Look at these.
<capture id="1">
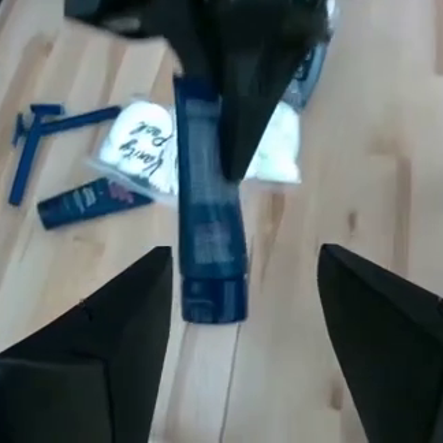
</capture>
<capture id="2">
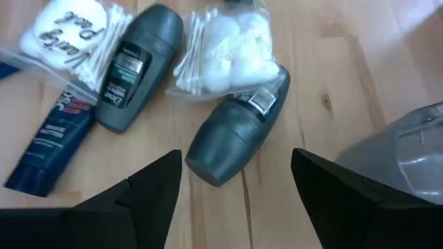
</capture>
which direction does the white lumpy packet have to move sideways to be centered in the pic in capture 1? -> right
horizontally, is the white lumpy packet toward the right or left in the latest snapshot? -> left
